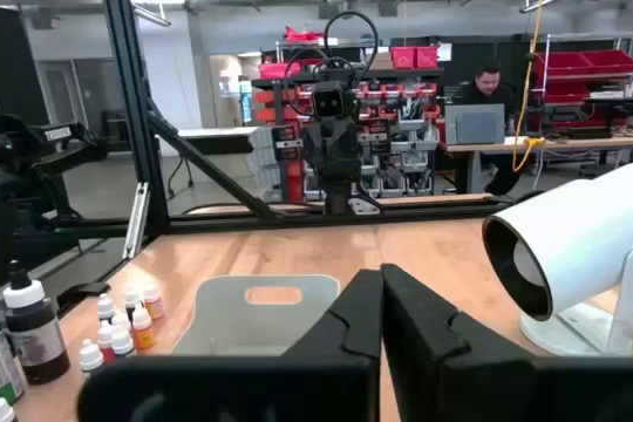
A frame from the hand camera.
If the bottle near (32, 322) were moved to the opposite side of the gripper, would it then be to the left of the gripper from the camera's view?
Answer:
no
Suppose a check flags an error unless the bottle near (32, 322) sits right of the gripper from the camera's view. Would the check pass?
Answer:
no
